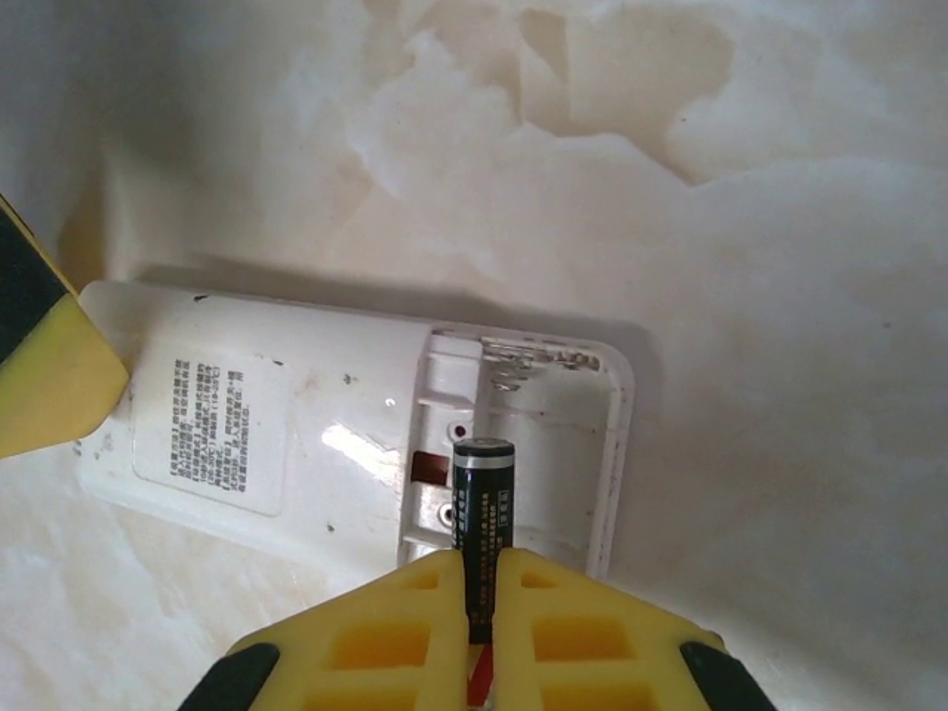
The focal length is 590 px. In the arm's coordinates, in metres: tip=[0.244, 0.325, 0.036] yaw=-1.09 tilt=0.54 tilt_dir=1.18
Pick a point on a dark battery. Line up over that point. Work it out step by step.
Dark battery: pixel (483, 498)
Going straight down, the gripper lands at: (522, 532)
Offset right in the image ≈ 0.002 m
Offset up in the image ≈ 0.015 m
Image right, in the arm's axes = (cos(yaw), sin(yaw)) = (cos(-1.09), sin(-1.09)) = (0.462, -0.887)
Image up, in the arm's axes = (-sin(yaw), cos(yaw)) = (0.887, 0.462)
Move = offset right · image right + offset up · image up = 0.002 · (0.462, -0.887) + 0.015 · (0.887, 0.462) = (0.014, 0.005) m
Goal = tip + move = (0.244, 0.325) + (0.014, 0.005) = (0.258, 0.330) m
Length of the move = √(0.014² + 0.005²) = 0.015 m
Lined up to begin with (within 0.02 m)? 0.015 < 0.02, so yes
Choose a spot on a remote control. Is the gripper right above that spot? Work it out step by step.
Remote control: pixel (280, 428)
Going straight down, the gripper lands at: (522, 532)
Offset right in the image ≈ -0.044 m
Offset up in the image ≈ 0.022 m
Image right, in the arm's axes = (cos(yaw), sin(yaw)) = (cos(-1.09), sin(-1.09)) = (0.462, -0.887)
Image up, in the arm's axes = (-sin(yaw), cos(yaw)) = (0.887, 0.462)
Move = offset right · image right + offset up · image up = -0.044 · (0.462, -0.887) + 0.022 · (0.887, 0.462) = (-0.001, 0.049) m
Goal = tip + move = (0.244, 0.325) + (-0.001, 0.049) = (0.243, 0.374) m
Length of the move = √((-0.001)² + 0.049²) = 0.049 m
Lined up (within 0.02 m)? 0.049 ≥ 0.02, so no
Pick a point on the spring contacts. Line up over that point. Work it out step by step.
Spring contacts: pixel (526, 356)
Going straight down, the gripper lands at: (522, 532)
Offset right in the image ≈ 0.003 m
Offset up in the image ≈ 0.036 m
Image right, in the arm's axes = (cos(yaw), sin(yaw)) = (cos(-1.09), sin(-1.09)) = (0.462, -0.887)
Image up, in the arm's axes = (-sin(yaw), cos(yaw)) = (0.887, 0.462)
Move = offset right · image right + offset up · image up = 0.003 · (0.462, -0.887) + 0.036 · (0.887, 0.462) = (0.033, 0.014) m
Goal = tip + move = (0.244, 0.325) + (0.033, 0.014) = (0.277, 0.339) m
Length of the move = √(0.033² + 0.014²) = 0.036 m
Lined up to begin with (within 0.02 m)? 0.036 ≥ 0.02, so no
